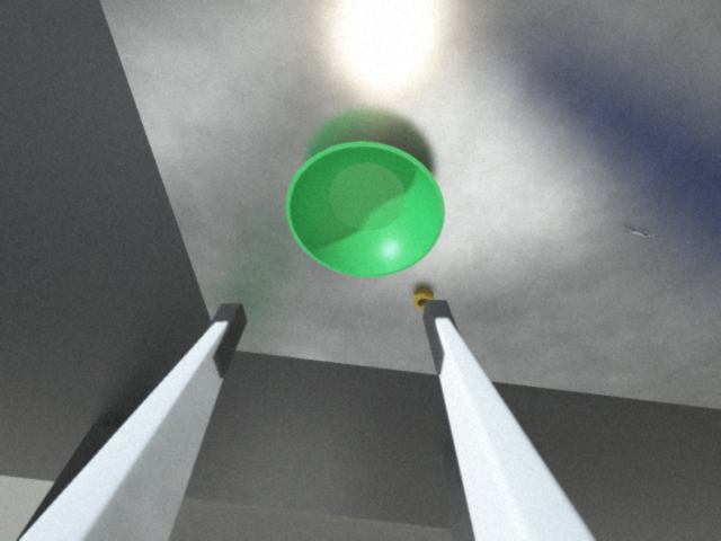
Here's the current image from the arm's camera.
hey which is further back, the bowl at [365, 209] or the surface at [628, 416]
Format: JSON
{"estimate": "surface at [628, 416]"}
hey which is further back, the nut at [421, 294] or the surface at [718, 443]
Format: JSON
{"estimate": "surface at [718, 443]"}
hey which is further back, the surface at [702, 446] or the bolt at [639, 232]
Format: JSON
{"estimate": "surface at [702, 446]"}
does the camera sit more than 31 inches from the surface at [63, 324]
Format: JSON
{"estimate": true}
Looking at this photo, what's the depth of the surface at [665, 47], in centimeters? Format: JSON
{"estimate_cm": 18.4}
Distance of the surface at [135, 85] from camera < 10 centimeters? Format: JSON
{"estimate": false}
